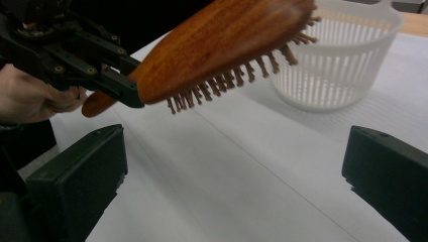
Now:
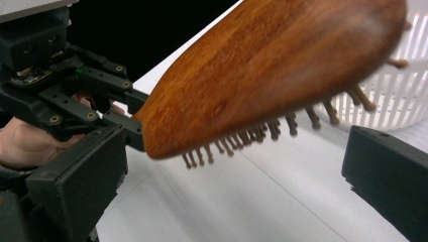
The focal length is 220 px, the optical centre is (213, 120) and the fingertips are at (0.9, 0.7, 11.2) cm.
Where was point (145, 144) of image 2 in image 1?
[141, 92]
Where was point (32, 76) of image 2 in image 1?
[37, 30]
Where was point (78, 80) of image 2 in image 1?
[76, 42]
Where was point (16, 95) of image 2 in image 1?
[23, 44]
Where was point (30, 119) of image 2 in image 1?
[30, 69]
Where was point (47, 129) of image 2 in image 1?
[48, 78]
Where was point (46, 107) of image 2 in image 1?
[51, 58]
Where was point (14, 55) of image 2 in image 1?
[28, 9]
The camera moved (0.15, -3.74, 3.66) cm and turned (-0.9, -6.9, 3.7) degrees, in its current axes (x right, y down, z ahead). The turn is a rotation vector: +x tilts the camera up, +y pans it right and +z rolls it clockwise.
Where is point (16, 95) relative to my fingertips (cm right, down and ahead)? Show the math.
Match in image 1: (23, 44)
Lens distortion: small
With the camera's turn undone = (23, 44) rotated by (0.9, 6.9, -3.7) degrees = (60, 58)
Shift in x = 60 - 16 = 44 px
Pixels from centre = 60 - 213 = -153 px
Depth = (focal length · move right - pixels from centre · move ahead) / shift = (220 · 0.15 - (-153) · 3.66) / 44 = (33 - (-559.98)) / 44 = 592.98 / 44 = 13.5 cm
Right of the camera = (x - centre x) · depth / focal length = (16 - 213) · 13.5 / 220 = -12.1 cm
Down from the camera = (y - centre y) · depth / focal length = (95 - 120) · 13.5 / 220 = -1.5 cm
From the fingertips = (right, down, depth) - fingertips = (-12.1, -1.5, 13.5) - (0.9, 0.7, 11.2) = (-13.0, -2.2, 2.3) cm
Would the fingertips close on that exact spot? no
